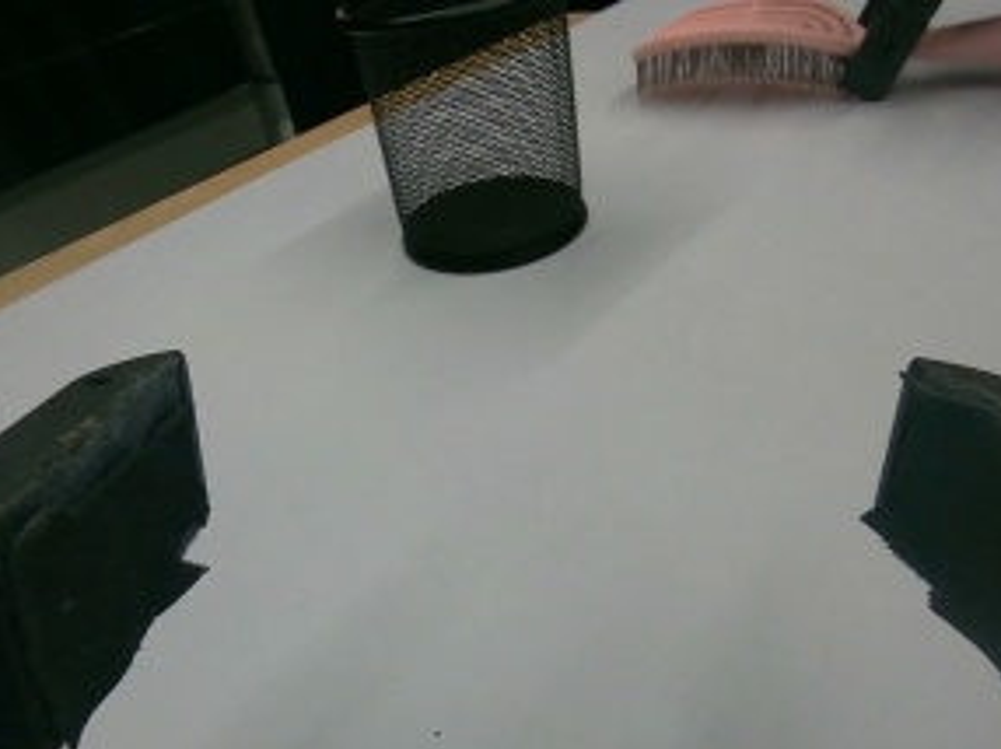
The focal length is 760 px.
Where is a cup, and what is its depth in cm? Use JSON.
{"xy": [463, 61], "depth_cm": 26.4}
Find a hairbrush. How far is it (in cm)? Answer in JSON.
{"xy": [792, 43], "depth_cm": 38.4}
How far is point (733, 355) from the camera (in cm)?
24.5
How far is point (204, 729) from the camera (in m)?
0.17
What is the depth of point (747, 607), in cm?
17.2
